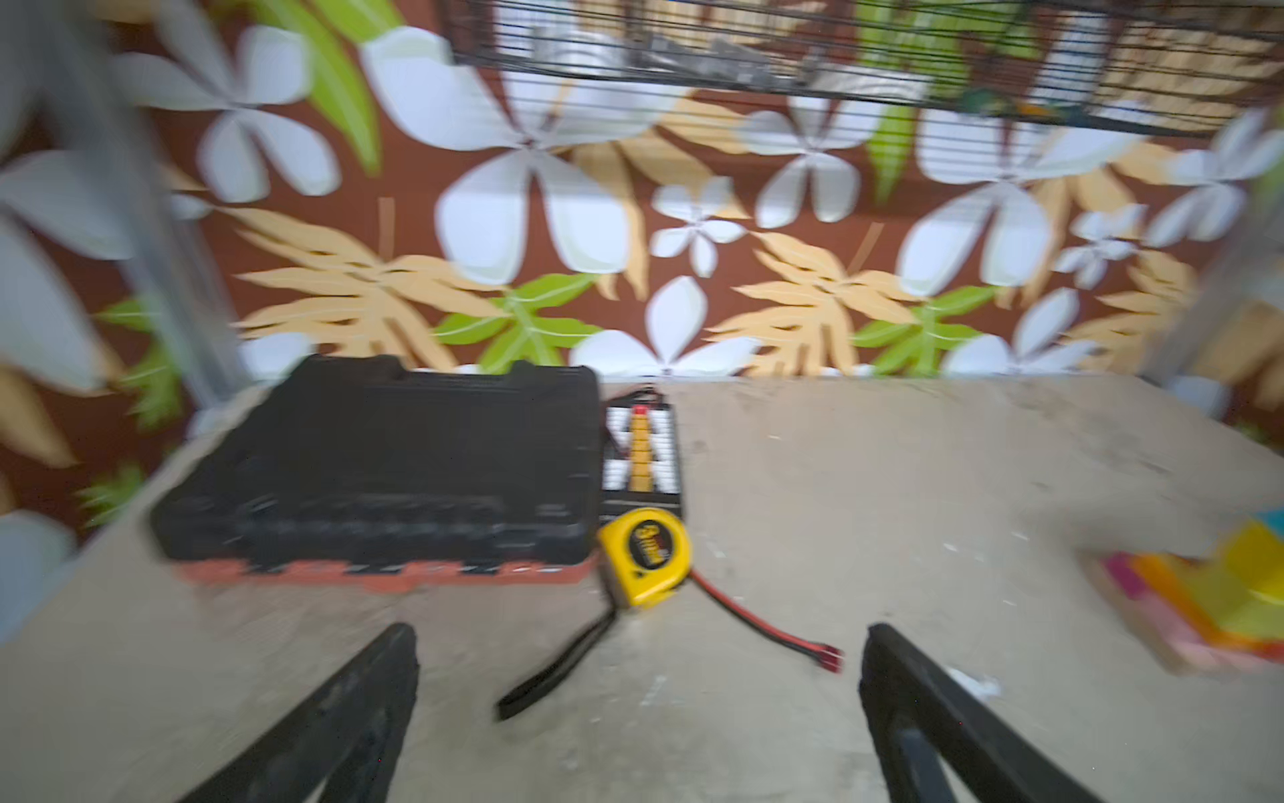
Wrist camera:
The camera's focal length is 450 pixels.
With the black tool case at <385, 466> in the right hand and the yellow tape measure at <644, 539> in the left, each pinched across its width, which hand has the larger gap between its fingers, right arm or left arm?

right arm

If the camera can't move and both are equally far away, which of the yellow tape measure or the black tool case at <385, 466> would need a more telephoto setting to fill the picture?

the yellow tape measure

